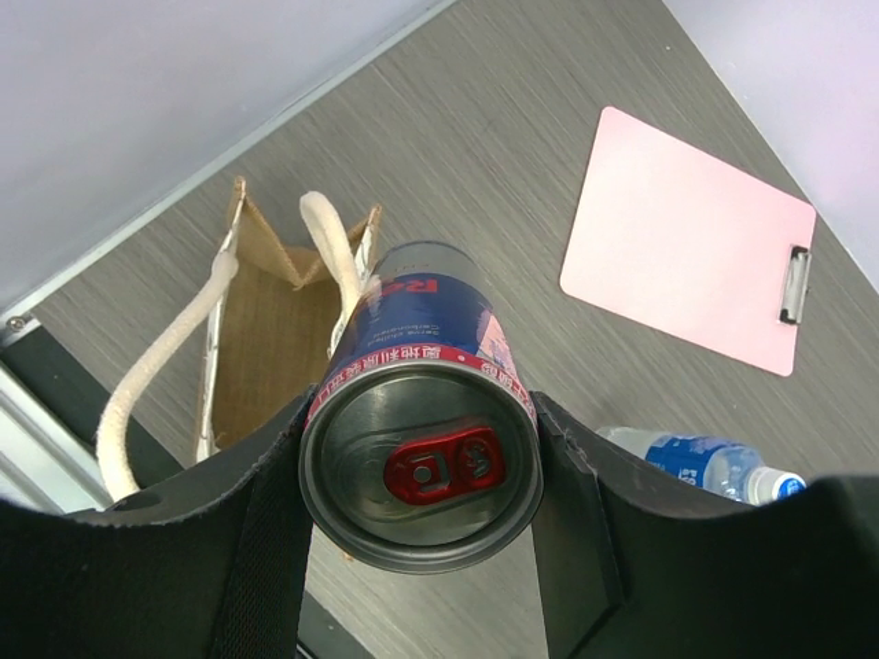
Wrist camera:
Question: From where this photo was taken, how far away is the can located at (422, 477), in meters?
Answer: Roughly 0.112 meters from the viewpoint.

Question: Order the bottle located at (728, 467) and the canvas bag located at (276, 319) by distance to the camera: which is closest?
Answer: That's the bottle.

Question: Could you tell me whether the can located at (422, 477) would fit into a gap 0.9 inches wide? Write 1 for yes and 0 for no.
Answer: 0

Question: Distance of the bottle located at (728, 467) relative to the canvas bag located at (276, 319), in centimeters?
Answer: I'd say 37.0 centimeters.

